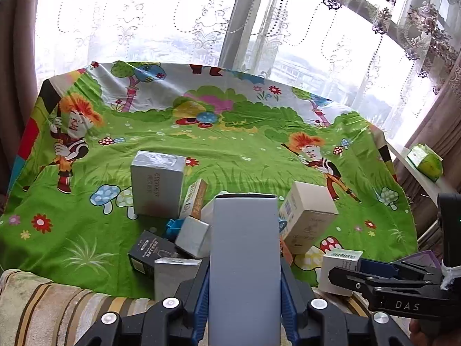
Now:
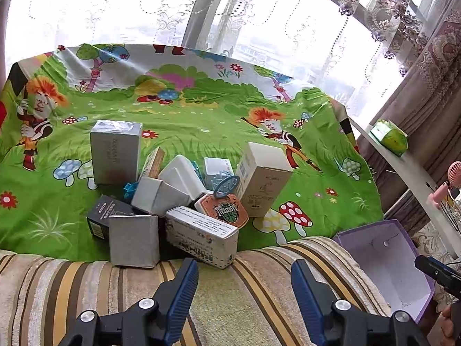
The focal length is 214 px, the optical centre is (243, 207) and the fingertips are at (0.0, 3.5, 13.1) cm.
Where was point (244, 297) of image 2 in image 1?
out of view
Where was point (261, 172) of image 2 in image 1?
[307, 215]
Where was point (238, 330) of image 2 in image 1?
out of view
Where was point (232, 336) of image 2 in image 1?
out of view
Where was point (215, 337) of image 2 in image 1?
out of view
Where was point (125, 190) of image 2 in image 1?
[168, 227]
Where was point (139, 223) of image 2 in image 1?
[187, 272]
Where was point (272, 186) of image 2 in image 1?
[317, 227]
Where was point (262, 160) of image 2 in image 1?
[309, 203]
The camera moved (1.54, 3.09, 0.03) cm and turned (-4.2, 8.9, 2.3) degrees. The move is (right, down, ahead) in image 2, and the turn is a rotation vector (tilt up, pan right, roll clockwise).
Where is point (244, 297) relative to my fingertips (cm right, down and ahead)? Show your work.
Same point in image 1: out of view, so can't triangulate
Depth ≈ 15.6 cm
Right of the camera ≈ 0.1 cm
Down from the camera ≈ 7.0 cm
From the fingertips = (right, down, depth) - fingertips = (0.1, 7.0, 15.6) - (0.0, 3.5, 13.1) = (0.1, 3.5, 2.5) cm
Between the fingers? no
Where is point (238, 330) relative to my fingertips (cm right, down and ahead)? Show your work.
Same point in image 1: out of view, so can't triangulate
Depth ≈ 12.8 cm
Right of the camera ≈ -0.3 cm
Down from the camera ≈ 8.4 cm
From the fingertips = (right, down, depth) - fingertips = (-0.3, 8.4, 12.8) - (0.0, 3.5, 13.1) = (-0.3, 4.9, -0.3) cm
Between the fingers? no
